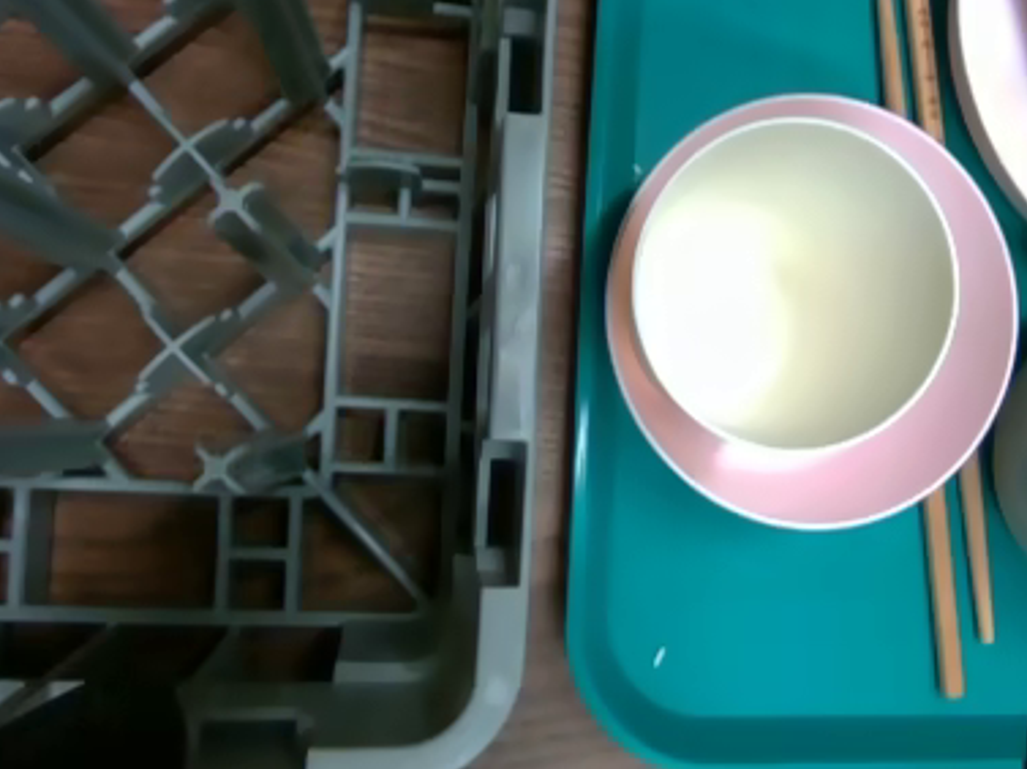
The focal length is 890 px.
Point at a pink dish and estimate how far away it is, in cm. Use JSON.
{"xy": [834, 489], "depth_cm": 25.1}
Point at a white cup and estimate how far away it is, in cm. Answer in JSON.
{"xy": [791, 260], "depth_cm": 26.2}
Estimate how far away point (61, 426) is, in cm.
21.8
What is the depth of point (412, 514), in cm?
26.4
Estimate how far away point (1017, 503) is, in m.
0.282
